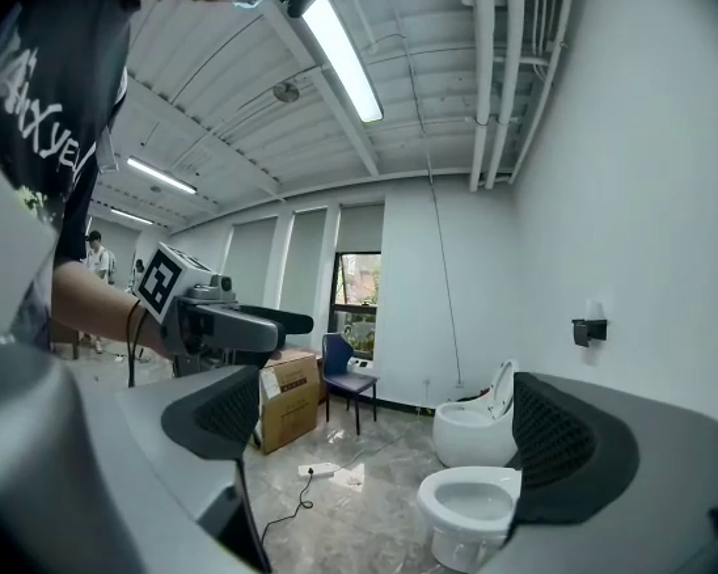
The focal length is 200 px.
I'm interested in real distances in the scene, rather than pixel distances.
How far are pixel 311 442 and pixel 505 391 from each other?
1487 mm

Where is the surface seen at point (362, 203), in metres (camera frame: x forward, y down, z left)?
(2.749, -1.209, -0.037)

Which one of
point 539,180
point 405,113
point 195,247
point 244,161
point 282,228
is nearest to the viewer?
point 539,180

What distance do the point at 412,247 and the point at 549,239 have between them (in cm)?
138.1

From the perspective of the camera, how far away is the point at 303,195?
3.085 metres

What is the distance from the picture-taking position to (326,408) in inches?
68.02

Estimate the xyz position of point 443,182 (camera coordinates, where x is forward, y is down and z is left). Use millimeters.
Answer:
(2132, -1283, -1028)

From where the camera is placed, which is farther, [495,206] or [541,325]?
[495,206]

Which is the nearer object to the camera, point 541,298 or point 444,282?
point 541,298

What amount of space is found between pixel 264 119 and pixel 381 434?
3.389m

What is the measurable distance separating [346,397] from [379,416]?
0.535 meters

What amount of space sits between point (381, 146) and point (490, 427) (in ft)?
9.174

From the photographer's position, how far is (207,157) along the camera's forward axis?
7.578 ft

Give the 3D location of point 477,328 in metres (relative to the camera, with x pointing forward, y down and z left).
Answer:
(1.796, 0.430, -1.191)

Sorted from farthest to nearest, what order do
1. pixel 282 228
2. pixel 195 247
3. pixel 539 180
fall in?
pixel 195 247
pixel 282 228
pixel 539 180

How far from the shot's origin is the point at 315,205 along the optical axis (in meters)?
2.954

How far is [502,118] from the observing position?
95.5 centimetres

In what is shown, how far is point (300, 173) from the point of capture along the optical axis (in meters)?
2.736

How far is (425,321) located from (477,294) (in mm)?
621

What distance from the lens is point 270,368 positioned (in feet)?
3.935

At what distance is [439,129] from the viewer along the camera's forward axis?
5.207 feet

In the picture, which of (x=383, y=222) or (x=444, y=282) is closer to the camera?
(x=444, y=282)

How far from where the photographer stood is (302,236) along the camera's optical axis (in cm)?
306.3
